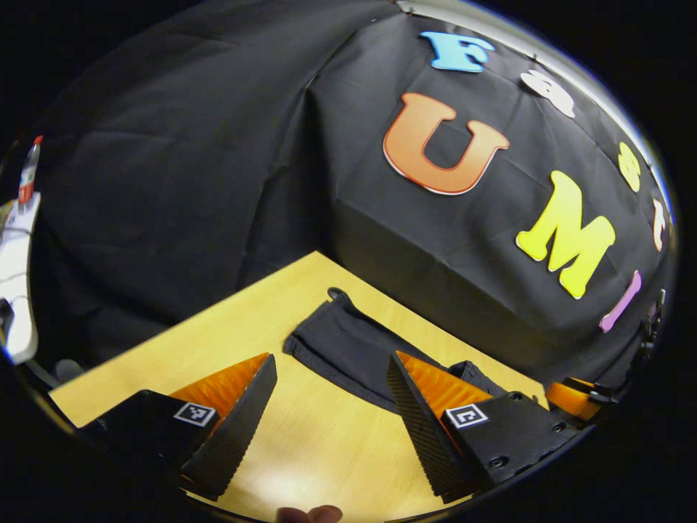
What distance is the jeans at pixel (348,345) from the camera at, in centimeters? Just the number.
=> 40.7
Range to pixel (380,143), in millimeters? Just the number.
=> 546
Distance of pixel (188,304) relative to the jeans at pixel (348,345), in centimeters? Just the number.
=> 63.7
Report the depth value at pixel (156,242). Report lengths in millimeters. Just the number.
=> 500
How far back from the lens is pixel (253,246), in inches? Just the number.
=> 28.7
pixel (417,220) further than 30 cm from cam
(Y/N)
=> Y
